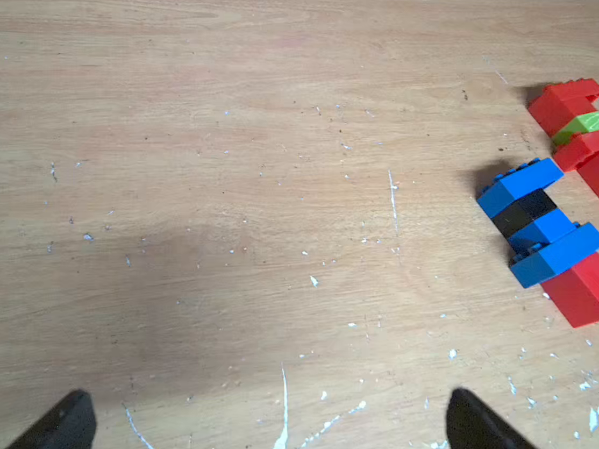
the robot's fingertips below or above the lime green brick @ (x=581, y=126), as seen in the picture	Below
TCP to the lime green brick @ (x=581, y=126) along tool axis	11 inches
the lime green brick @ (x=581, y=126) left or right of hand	Right
